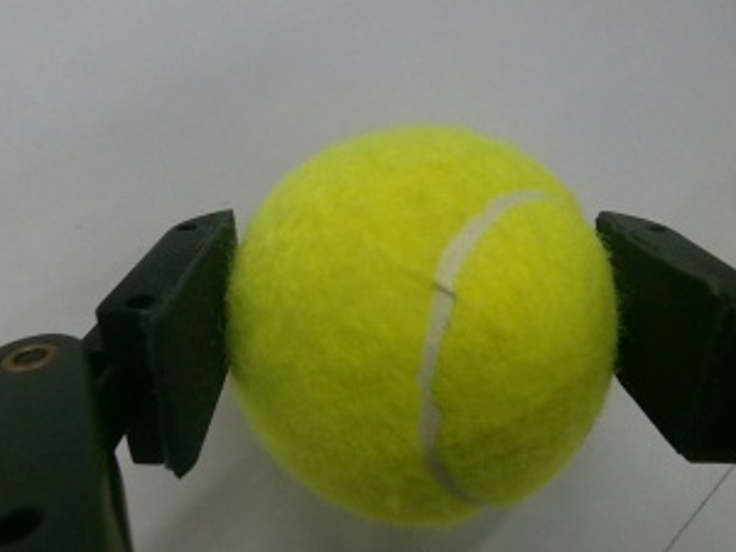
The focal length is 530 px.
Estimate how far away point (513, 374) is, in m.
0.061
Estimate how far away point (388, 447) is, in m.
0.064
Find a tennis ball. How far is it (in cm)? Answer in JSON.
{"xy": [420, 290], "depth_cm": 5.9}
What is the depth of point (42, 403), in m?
0.062
